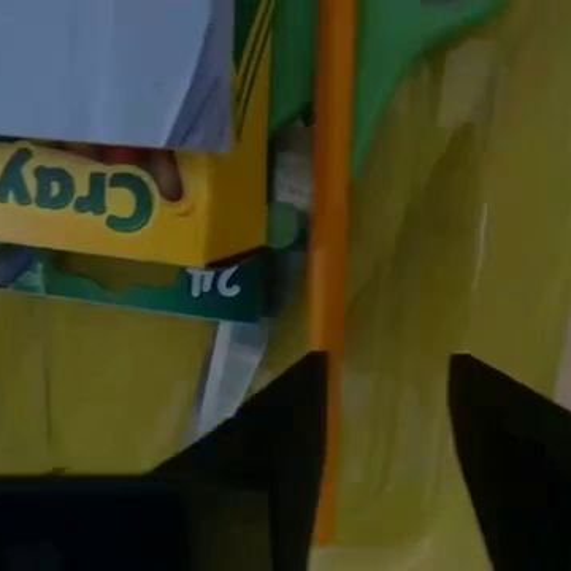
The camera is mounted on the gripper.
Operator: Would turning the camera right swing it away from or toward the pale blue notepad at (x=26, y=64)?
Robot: away from
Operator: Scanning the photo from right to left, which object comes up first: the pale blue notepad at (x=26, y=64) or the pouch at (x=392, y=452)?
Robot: the pouch
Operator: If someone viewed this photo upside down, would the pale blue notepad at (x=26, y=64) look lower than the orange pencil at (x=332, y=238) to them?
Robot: yes
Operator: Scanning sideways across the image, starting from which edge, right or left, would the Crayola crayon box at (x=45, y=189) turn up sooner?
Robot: left
